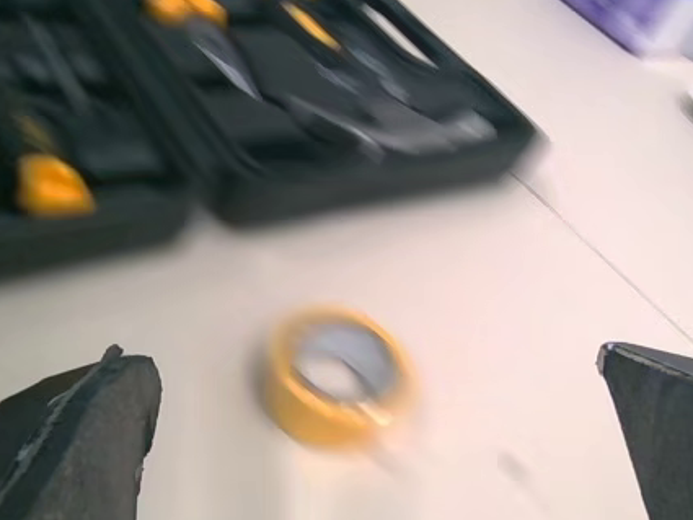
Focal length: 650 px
From the yellow tape roll, is the black hard-plastic tool case at pixel x=165, y=139 down or up in the frame?
Answer: up
In the photo, does the black hard-plastic tool case at pixel x=165, y=139 lie right or left of the yellow tape roll?
Answer: left
Is the yellow tape roll less than 10 centimetres wide from edge to edge? Reply YES or NO.
Answer: YES
